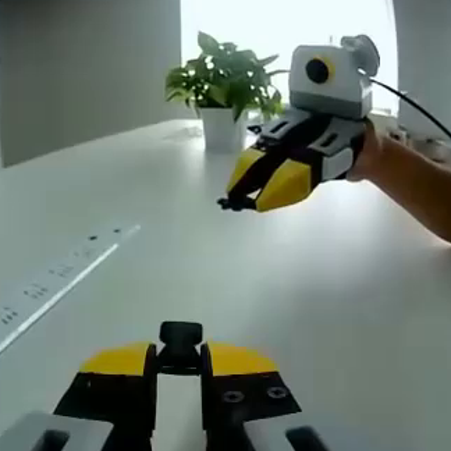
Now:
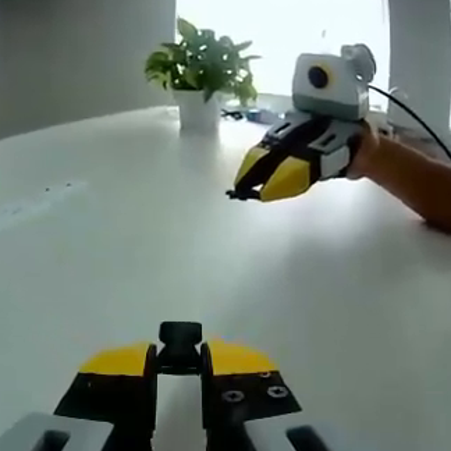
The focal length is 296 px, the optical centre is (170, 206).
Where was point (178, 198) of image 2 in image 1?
[246, 244]
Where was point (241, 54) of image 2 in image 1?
[266, 69]
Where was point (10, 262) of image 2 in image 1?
[82, 349]
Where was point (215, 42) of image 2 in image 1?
[238, 57]
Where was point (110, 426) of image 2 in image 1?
on the gripper
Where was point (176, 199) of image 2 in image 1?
[244, 246]
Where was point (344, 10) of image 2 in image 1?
[350, 14]
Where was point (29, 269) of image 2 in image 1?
hidden
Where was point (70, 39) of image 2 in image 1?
[74, 53]
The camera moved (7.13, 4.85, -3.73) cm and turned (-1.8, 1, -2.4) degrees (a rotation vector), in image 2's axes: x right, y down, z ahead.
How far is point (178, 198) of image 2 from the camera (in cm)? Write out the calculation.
Same point in image 1: (246, 244)
Lens distortion: small
Without the rotation = (246, 244) rotated by (1.8, -1, 2.4) degrees = (239, 237)
Shift in x = 239 - 178 = 61 px
Pixels from centre = 239 - 170 = 69 px
Depth = (focal length * move right - pixels from centre * move ahead) / shift = (296 * 7.13 - 69 * (-3.73)) / 61 = (2110.48 - (-257.37)) / 61 = 2367.85 / 61 = 38.8 cm
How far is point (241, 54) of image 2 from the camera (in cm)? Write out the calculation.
Same point in image 1: (266, 69)
Lens distortion: too large to triangulate
Estimated depth ~ 83.2 cm
